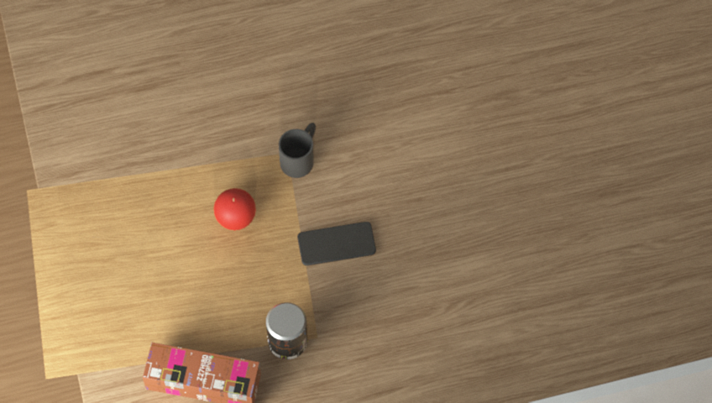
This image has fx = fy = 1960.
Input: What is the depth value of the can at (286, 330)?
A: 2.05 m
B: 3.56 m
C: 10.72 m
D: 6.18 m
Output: B
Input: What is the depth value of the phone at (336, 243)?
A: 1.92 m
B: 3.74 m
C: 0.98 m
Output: B
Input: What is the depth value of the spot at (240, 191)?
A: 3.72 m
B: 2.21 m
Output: A
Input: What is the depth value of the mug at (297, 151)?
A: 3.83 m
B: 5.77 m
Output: A
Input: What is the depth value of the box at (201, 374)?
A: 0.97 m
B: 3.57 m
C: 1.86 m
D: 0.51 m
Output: B
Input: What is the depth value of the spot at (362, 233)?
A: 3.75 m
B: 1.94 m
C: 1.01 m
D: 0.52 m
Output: A
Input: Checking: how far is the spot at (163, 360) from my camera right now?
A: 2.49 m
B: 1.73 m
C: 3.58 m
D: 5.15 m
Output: C
